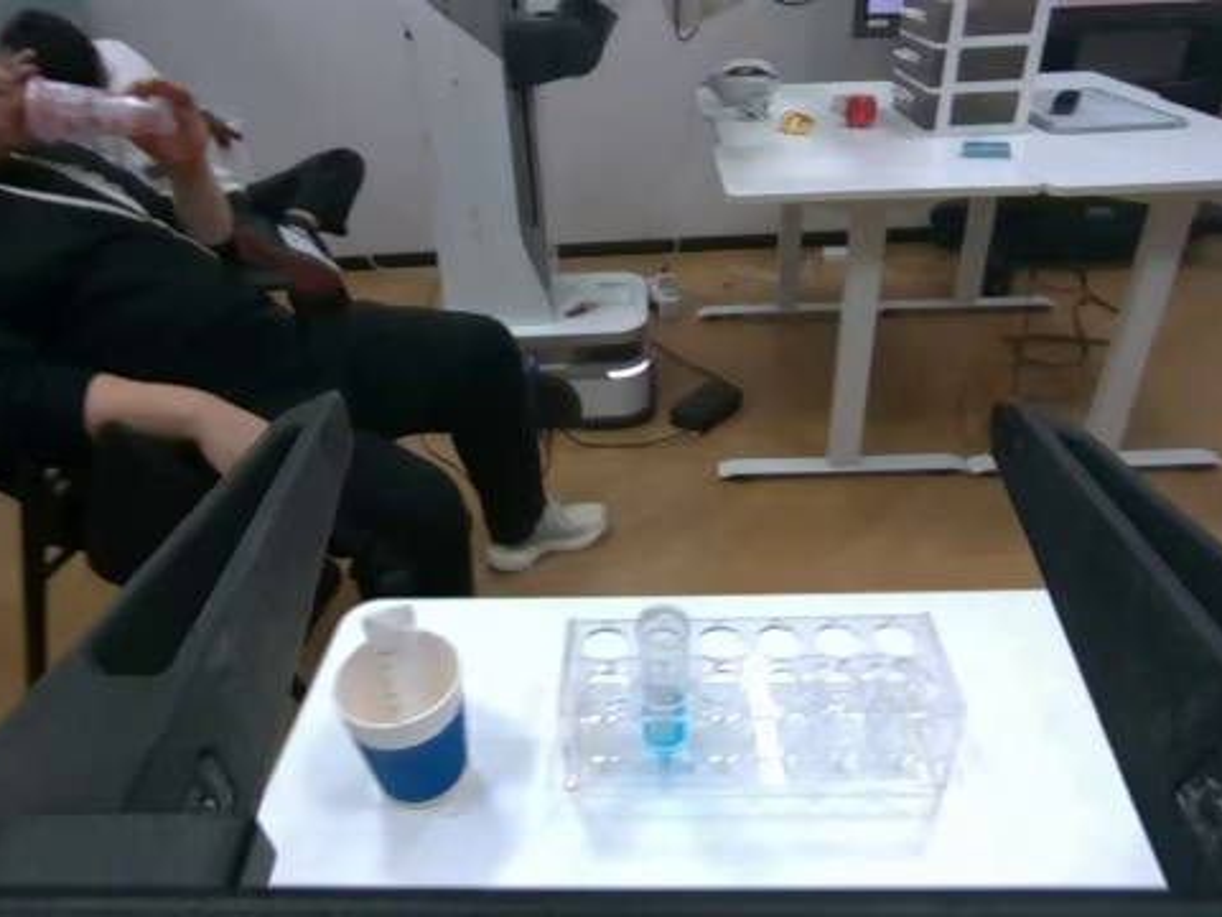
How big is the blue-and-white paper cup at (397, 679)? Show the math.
True size ≈ 11.9 cm
Edges: (390, 609), (411, 804)
Size in the image = √((411 − 390)² + (804 − 609)²) = 196 px
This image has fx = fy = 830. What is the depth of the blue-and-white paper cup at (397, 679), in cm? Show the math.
Distance from the camera = focal length × true size / size in the image = 830 × 11.9 / 196 = 50.4 cm
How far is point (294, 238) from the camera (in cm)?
198.8
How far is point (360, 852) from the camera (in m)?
0.489
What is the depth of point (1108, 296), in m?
2.774
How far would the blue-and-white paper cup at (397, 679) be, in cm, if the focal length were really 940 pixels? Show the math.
Distance from the camera = focal length × true size / size in the image = 940 × 11.9 / 196 = 57.1 cm
